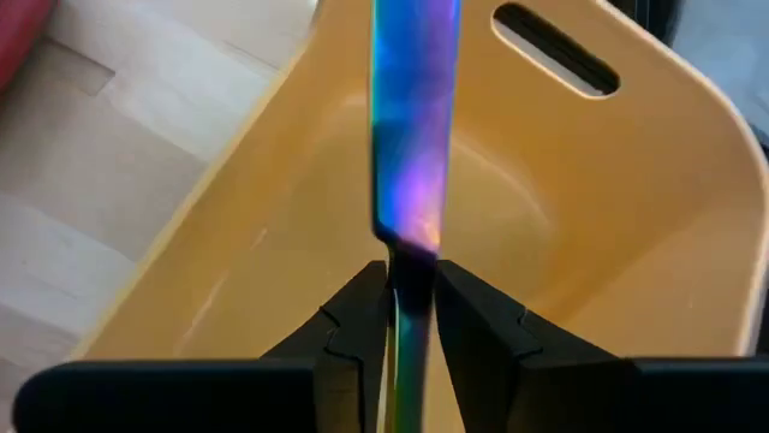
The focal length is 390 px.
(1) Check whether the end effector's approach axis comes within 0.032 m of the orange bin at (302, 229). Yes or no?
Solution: No.
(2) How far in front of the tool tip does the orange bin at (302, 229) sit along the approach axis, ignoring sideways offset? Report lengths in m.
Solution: ~0.05 m.
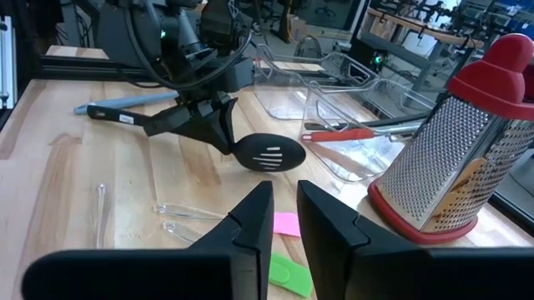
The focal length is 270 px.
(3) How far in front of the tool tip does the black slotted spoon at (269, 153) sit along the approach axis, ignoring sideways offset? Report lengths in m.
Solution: ~0.24 m.
